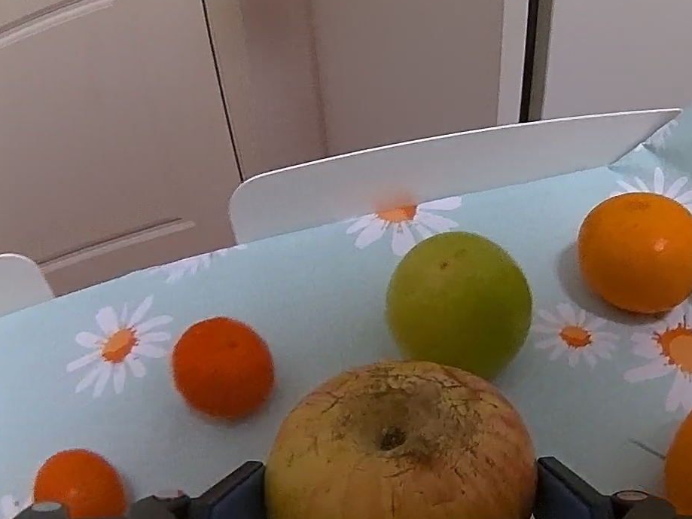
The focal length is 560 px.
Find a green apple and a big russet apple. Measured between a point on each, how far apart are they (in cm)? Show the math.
Green apple: pixel (458, 305), depth ≈ 18.8 cm
Big russet apple: pixel (399, 484), depth ≈ 11.7 cm
Difference in the image plane ≈ 4.7 cm
Depth difference = 18.8 - 11.7 = 7.1 cm
Total distance = √(difference in the image plane² + depth difference²) = √(4.7² + 7.1²) = 8.5 cm
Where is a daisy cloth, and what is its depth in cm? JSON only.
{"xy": [30, 364], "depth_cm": 23.1}
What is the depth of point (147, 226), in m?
1.19
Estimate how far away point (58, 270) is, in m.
1.18
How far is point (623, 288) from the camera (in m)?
0.22
